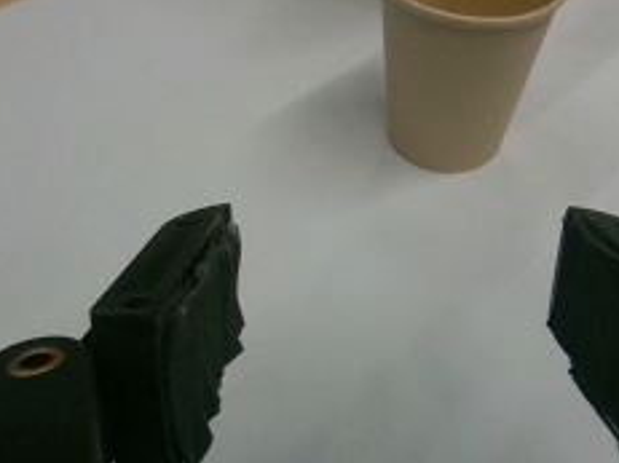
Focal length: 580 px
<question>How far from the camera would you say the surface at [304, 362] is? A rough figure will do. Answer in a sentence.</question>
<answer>I'd estimate 203 mm.</answer>
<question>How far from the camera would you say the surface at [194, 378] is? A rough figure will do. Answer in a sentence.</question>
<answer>I'd estimate 81 mm.</answer>
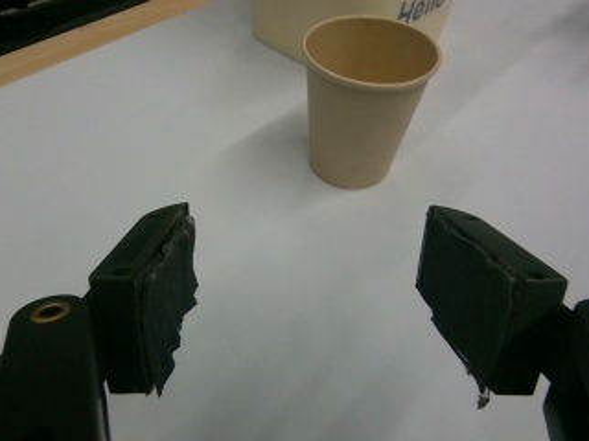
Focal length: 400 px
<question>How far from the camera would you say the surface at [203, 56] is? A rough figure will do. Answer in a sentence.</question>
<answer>I'd estimate 361 mm.</answer>
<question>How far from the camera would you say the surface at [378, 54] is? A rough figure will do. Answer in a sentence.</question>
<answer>I'd estimate 249 mm.</answer>
